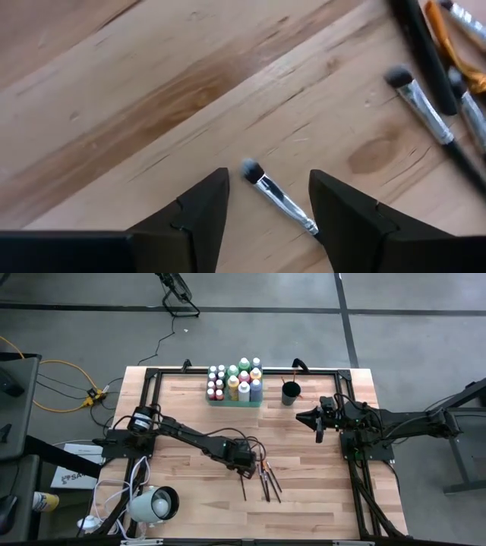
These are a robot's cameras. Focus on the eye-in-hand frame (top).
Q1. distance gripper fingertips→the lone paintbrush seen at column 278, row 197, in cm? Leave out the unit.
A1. 1.4

